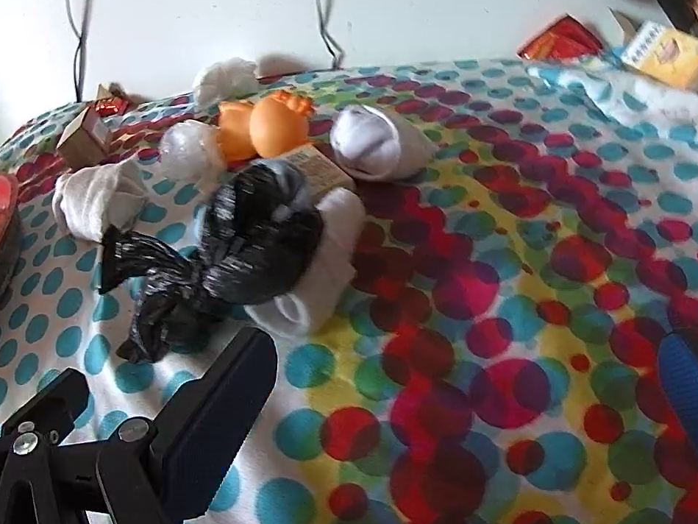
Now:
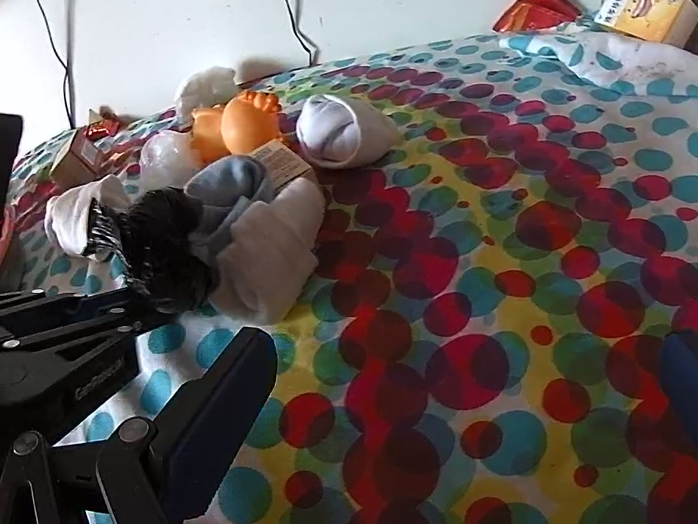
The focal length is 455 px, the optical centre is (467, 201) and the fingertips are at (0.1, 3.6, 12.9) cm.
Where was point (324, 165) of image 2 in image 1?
[358, 177]
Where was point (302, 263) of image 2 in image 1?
[341, 276]
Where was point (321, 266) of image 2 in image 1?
[358, 279]
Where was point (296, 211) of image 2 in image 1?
[338, 223]
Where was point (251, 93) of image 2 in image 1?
[285, 93]
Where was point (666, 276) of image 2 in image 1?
[688, 314]
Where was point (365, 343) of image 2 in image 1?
[408, 360]
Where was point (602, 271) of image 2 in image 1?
[631, 305]
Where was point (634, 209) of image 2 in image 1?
[658, 249]
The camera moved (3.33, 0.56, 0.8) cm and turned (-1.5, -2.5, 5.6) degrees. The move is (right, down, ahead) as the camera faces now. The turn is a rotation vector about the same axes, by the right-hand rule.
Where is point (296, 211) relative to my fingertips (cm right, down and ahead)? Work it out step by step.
Match in image 1: (338, 223)
Lens distortion: too large to triangulate
Depth ≈ 21.0 cm
Right of the camera ≈ -8.3 cm
Down from the camera ≈ 0.5 cm
Offset = (right, down, depth) − fingertips = (-8.3, 0.5, 21.0) − (0.1, 3.6, 12.9) = (-8.4, -3.1, 8.1) cm
Between the fingers? no
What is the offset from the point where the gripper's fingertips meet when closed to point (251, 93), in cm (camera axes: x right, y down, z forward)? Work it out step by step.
Match in image 1: (285, 93)
Lens distortion: too large to triangulate
Depth ≈ 29.9 cm
Right of the camera ≈ -15.7 cm
Down from the camera ≈ -7.8 cm
Offset = (right, down, depth) − fingertips = (-15.7, -7.8, 29.9) − (0.1, 3.6, 12.9) = (-15.8, -11.4, 17.0) cm
Between the fingers? no
